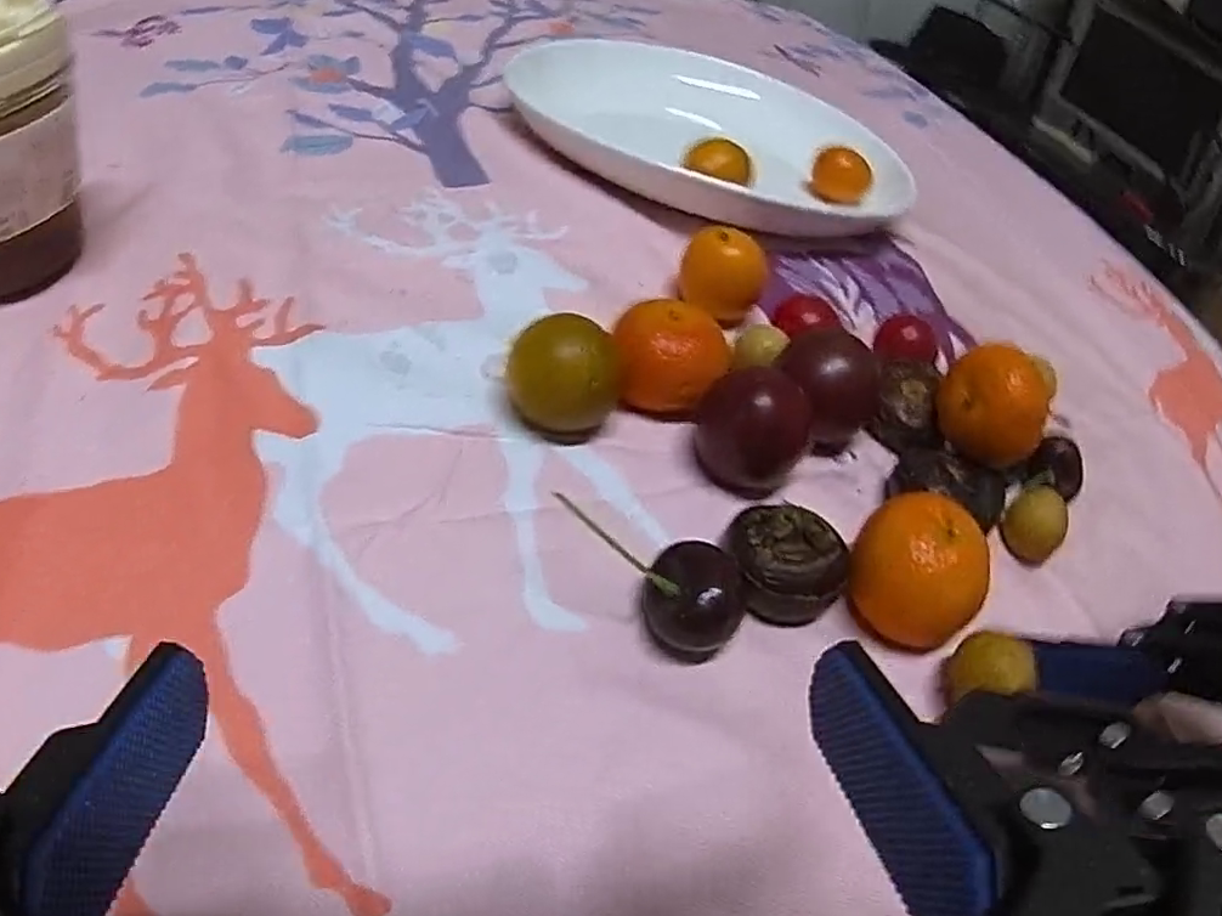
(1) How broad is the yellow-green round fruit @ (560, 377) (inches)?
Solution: Close to 1.4 inches.
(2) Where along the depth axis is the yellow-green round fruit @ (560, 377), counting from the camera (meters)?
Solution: Maybe 0.223 meters.
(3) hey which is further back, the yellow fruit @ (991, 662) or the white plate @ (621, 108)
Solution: The white plate is further away.
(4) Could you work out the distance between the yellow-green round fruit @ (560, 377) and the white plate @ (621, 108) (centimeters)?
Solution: ~30.1 centimeters
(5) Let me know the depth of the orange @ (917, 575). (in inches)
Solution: Roughly 7.1 inches from the viewpoint.
